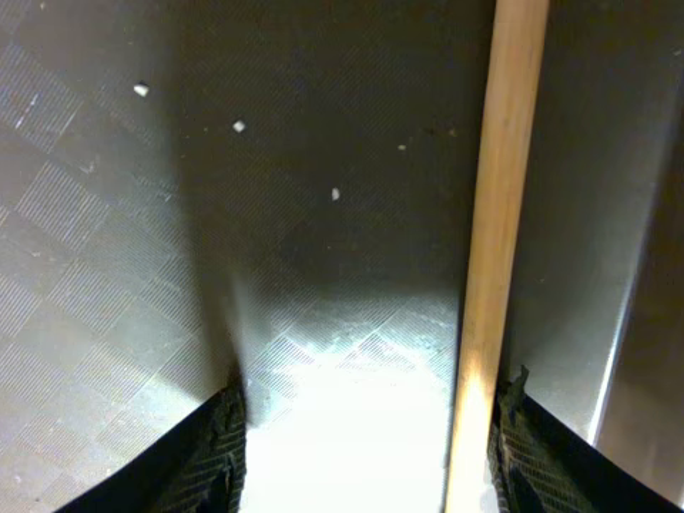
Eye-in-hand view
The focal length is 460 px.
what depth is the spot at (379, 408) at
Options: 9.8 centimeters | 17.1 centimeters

9.8 centimeters

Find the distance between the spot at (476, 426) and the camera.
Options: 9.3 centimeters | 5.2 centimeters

9.3 centimeters

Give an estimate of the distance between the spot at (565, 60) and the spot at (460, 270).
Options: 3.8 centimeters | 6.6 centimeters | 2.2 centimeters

3.8 centimeters

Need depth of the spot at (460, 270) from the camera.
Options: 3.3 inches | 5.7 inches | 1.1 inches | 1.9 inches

3.3 inches

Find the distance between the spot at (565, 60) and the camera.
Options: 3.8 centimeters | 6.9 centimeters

6.9 centimeters

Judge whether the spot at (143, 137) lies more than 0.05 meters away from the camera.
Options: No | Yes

Yes

